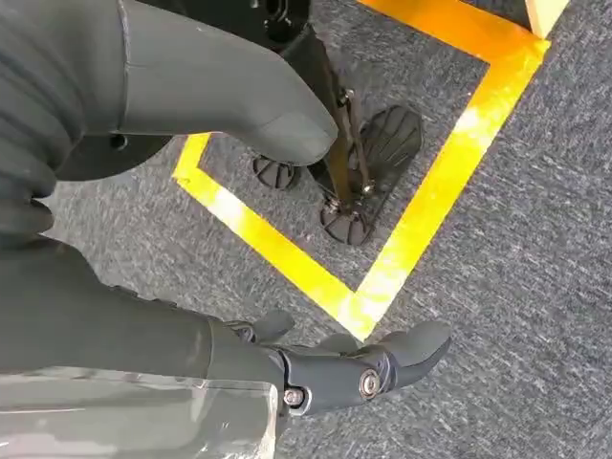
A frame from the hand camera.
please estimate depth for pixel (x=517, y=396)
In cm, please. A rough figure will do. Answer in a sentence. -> Measured from the camera, pixel (x=517, y=396) is 56 centimetres away.
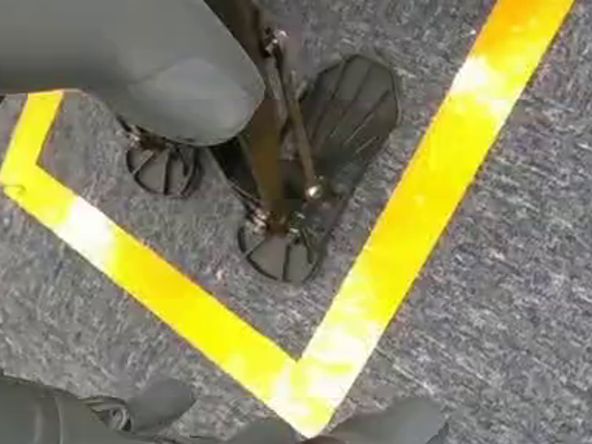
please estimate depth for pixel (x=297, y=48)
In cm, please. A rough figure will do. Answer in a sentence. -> Measured from the camera, pixel (x=297, y=48) is 74 centimetres away.
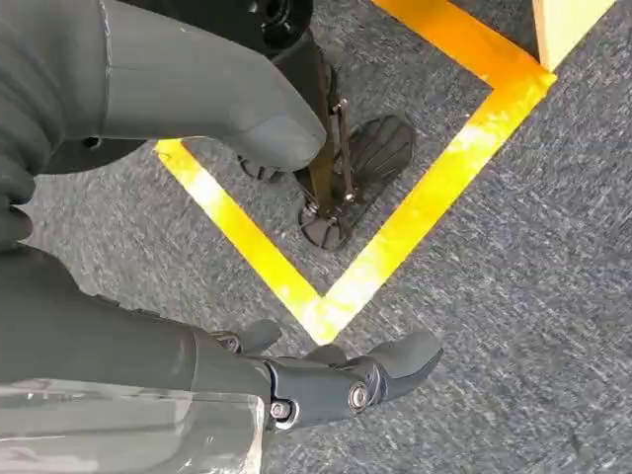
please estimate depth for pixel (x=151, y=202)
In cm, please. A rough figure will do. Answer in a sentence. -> Measured from the camera, pixel (x=151, y=202) is 95 centimetres away.
